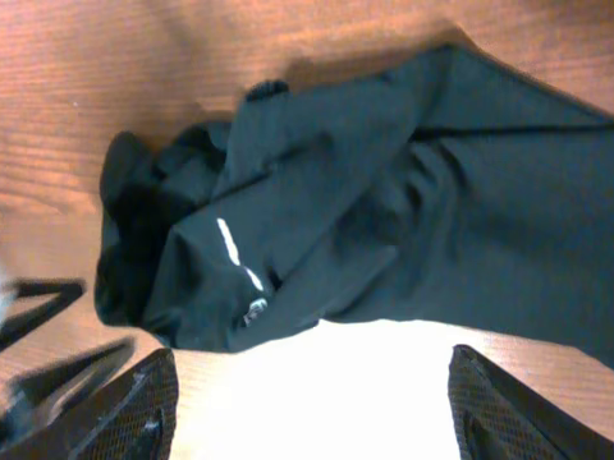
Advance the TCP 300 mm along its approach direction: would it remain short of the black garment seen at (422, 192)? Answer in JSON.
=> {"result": false}
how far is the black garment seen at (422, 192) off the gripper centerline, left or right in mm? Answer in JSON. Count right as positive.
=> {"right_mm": 73}
